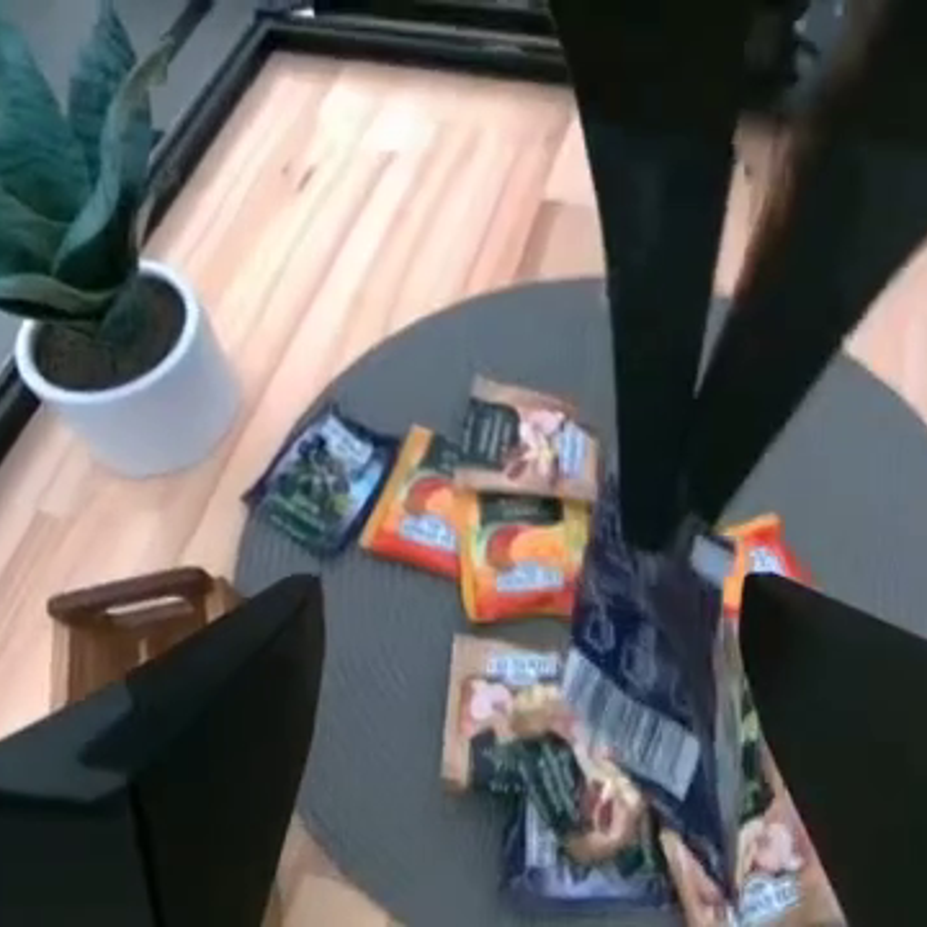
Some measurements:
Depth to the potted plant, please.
I'd say 34.6 cm.
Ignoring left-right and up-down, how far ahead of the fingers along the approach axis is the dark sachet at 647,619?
Roughly 0.9 cm ahead of the tips.
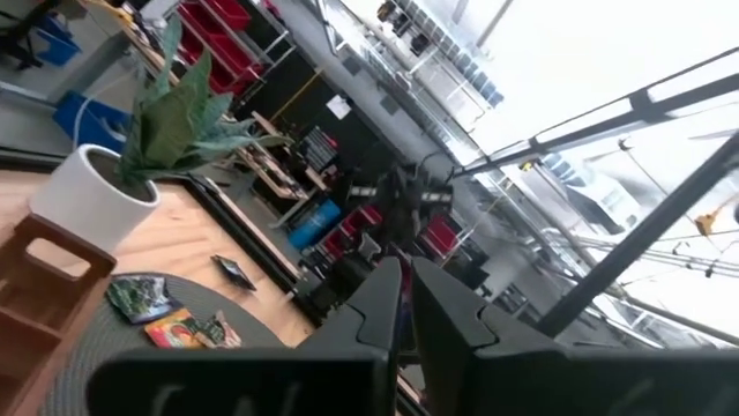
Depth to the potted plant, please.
I'd say 37.2 cm.
